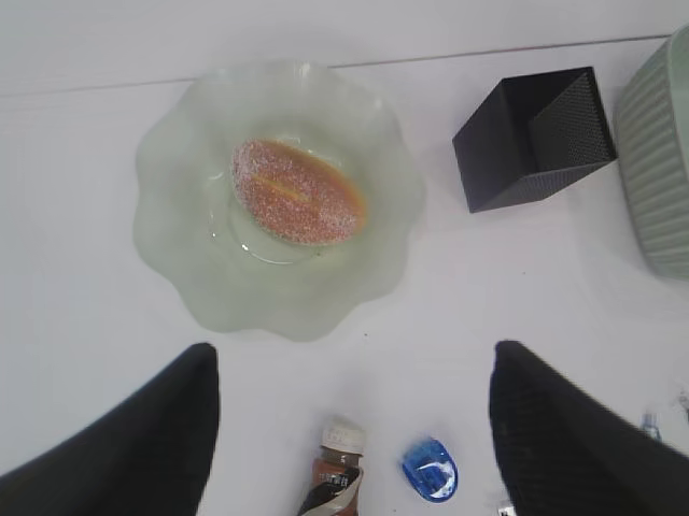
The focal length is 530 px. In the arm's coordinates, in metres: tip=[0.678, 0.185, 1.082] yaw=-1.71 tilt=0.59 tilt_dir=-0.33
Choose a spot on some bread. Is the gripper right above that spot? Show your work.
Bread: pixel (295, 194)
Where the gripper would land: (299, 359)
Gap right in the image ≈ -0.009 m
Gap up in the image ≈ 0.120 m
Image right, in the arm's axes = (cos(yaw), sin(yaw)) = (cos(-1.71), sin(-1.71)) = (-0.139, -0.990)
Image up, in the arm's axes = (-sin(yaw), cos(yaw)) = (0.990, -0.139)
Move = gap right × image right + gap up × image up = -0.009 × (-0.139, -0.990) + 0.120 × (0.990, -0.139) = (0.120, -0.008) m
Goal = tip + move = (0.678, 0.185) + (0.120, -0.008) = (0.798, 0.177) m
Length of the move = √(0.120² + (-0.008)²) = 0.120 m
Lined up (within 0.02 m)? 0.120 ≥ 0.02, so no
